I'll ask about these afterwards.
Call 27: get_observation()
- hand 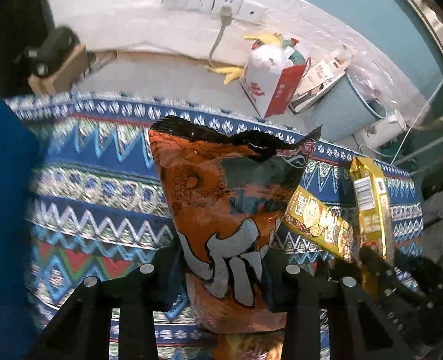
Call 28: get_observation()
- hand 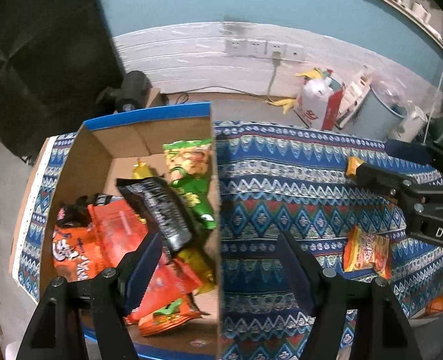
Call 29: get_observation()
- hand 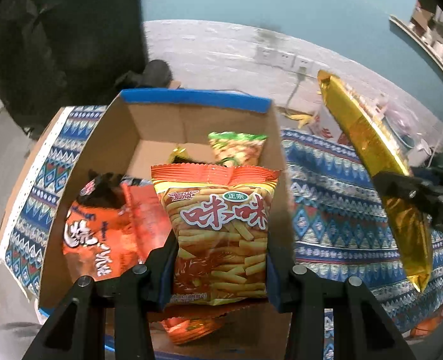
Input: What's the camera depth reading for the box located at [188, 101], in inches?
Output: 10.1 in
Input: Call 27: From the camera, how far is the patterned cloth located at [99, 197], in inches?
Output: 5.6 in
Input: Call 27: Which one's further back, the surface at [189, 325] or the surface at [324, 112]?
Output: The surface at [324, 112]
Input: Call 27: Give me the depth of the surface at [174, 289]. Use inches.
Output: 3.0 in
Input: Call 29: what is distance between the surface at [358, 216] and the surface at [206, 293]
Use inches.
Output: 13.3 in
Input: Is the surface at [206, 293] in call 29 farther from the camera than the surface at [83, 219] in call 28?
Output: No
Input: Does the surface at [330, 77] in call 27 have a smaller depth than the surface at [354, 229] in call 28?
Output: No
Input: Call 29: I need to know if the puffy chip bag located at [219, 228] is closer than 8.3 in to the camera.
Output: Yes
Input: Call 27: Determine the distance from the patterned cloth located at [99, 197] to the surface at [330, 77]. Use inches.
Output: 29.7 in
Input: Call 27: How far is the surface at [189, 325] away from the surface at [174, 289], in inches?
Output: 4.2 in
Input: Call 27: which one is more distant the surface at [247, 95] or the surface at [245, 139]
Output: The surface at [247, 95]
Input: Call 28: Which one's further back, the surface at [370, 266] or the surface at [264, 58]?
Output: The surface at [264, 58]
